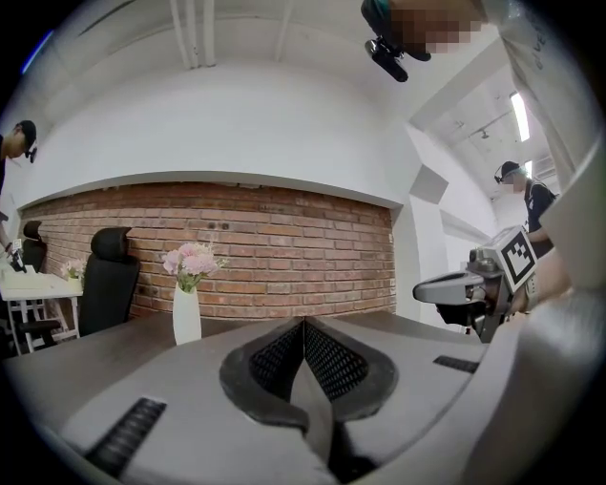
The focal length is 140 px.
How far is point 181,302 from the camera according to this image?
28.9 centimetres

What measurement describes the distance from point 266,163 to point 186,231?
0.532 m

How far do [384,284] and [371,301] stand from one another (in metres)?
0.151

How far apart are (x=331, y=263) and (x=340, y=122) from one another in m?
0.998

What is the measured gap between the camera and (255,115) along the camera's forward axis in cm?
68.5

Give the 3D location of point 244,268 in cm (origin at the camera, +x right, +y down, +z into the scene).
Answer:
(-28.3, 12.8, 66.5)

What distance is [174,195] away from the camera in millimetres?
622

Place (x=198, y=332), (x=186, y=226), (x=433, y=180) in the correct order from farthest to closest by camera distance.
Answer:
(x=433, y=180) > (x=186, y=226) > (x=198, y=332)

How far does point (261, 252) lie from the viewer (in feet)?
2.298

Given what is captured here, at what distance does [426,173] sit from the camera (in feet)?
2.357

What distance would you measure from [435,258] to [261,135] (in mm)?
1338

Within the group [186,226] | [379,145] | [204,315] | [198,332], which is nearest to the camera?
[198,332]

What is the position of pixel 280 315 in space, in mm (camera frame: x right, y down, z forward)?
(-114, 362, 663)

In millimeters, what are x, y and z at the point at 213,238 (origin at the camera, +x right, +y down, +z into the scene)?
(-446, -22, 650)

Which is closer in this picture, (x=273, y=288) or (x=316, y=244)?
(x=273, y=288)

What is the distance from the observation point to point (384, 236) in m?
0.930

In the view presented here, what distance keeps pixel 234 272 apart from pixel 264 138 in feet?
2.361

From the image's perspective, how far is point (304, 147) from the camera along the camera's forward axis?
72.3cm

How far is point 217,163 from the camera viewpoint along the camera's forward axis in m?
0.582

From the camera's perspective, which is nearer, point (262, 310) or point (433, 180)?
point (262, 310)

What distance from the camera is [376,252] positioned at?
887mm

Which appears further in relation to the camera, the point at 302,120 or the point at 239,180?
the point at 302,120

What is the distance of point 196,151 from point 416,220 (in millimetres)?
1336
